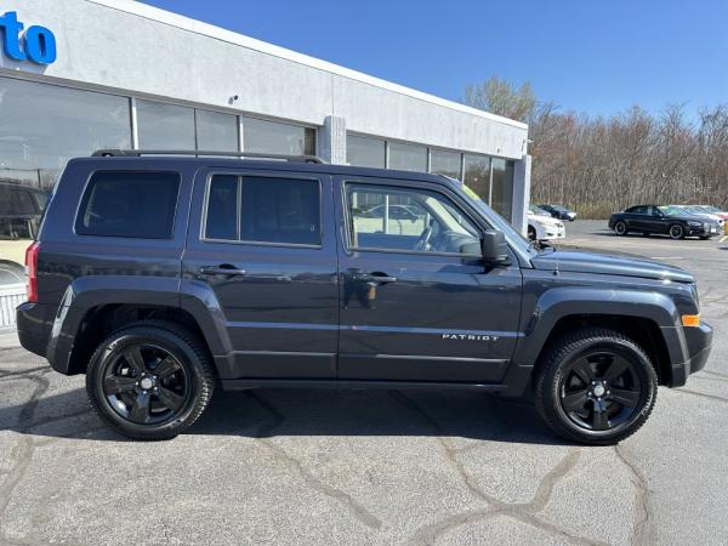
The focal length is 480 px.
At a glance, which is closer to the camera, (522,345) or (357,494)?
(357,494)

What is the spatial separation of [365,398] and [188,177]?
228 cm

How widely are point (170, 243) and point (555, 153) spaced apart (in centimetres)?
5329

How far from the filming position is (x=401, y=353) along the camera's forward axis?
328cm

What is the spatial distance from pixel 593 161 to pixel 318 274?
54031 mm

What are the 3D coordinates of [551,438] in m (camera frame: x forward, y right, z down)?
(3.50, 1.36, 1.20)

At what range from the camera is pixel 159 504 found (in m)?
2.65

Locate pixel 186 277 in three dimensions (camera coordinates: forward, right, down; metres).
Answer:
(3.19, -1.18, 0.03)

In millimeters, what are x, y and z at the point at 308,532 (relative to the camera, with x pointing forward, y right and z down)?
(2445, -280, 1314)

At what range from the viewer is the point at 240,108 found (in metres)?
9.34

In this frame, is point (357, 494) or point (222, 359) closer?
point (357, 494)

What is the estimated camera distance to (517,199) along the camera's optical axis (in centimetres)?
1878

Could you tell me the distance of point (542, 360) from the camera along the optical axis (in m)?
3.37

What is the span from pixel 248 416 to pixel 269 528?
1.37m

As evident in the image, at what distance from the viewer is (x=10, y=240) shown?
6781 mm

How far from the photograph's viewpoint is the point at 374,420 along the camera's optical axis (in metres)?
3.73

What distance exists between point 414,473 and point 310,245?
5.25ft

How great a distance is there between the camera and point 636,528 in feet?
8.21

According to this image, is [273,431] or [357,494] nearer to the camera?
[357,494]

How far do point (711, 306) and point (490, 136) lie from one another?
10.6 m

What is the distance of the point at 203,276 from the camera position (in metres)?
3.19
